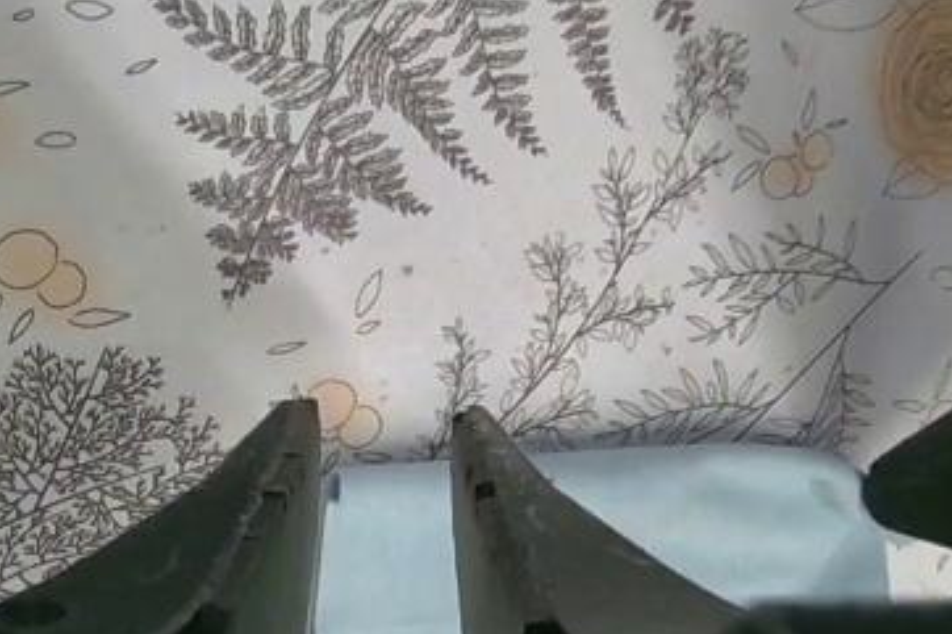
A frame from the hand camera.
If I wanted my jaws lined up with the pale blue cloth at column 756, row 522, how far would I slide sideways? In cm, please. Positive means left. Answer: -8.2
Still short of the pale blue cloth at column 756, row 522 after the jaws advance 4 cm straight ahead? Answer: no
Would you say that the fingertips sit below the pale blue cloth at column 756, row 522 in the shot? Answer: no
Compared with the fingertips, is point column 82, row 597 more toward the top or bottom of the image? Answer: bottom
